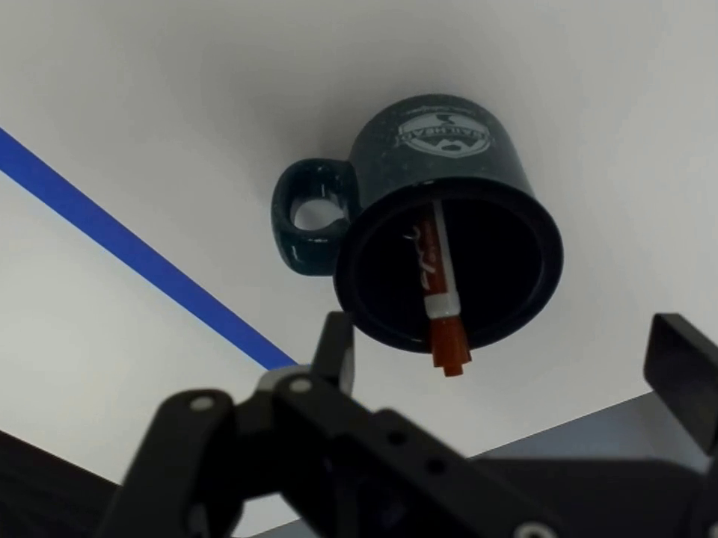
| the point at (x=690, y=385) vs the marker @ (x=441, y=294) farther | The marker @ (x=441, y=294). |
